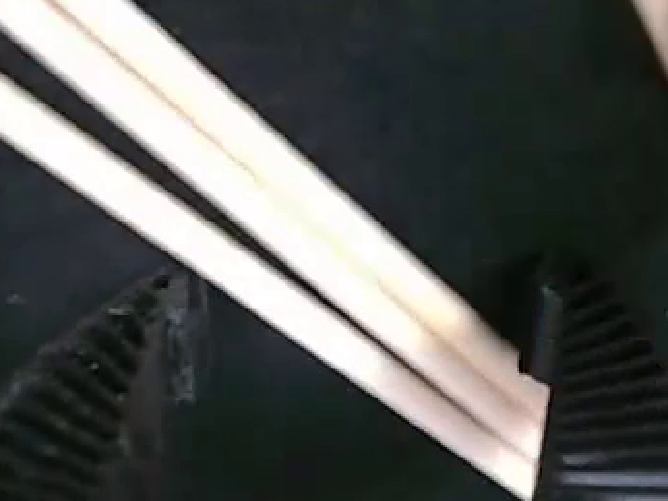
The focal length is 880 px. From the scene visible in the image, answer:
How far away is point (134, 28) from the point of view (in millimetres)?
105

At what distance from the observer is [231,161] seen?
0.379 ft

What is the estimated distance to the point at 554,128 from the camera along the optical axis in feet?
0.38

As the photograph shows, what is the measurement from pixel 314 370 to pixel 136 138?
4.7 centimetres

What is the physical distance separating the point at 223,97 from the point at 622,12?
0.166 feet

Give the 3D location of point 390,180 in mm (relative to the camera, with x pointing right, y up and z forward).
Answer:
(8, 9, 119)

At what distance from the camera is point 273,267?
0.416ft

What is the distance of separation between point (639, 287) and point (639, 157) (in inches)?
0.83

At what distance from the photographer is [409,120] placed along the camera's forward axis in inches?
4.52

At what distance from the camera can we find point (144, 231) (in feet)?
0.40

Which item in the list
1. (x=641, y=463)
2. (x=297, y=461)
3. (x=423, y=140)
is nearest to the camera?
(x=641, y=463)

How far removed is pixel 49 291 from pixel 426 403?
60 millimetres

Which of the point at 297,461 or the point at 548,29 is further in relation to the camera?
the point at 297,461

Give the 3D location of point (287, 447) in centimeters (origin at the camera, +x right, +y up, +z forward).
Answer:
(-0.8, -3.2, 14.5)

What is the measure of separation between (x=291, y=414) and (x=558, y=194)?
0.05 m

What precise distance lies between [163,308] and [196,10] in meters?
0.04

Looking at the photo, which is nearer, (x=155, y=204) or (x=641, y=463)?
(x=641, y=463)

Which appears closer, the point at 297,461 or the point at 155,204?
the point at 155,204

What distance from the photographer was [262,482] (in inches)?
5.86

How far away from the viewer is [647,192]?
123 millimetres

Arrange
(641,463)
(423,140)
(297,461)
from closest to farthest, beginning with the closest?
(641,463) < (423,140) < (297,461)

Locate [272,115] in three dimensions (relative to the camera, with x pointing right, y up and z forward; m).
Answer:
(-0.008, 0.018, 0.113)

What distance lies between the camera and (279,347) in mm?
135
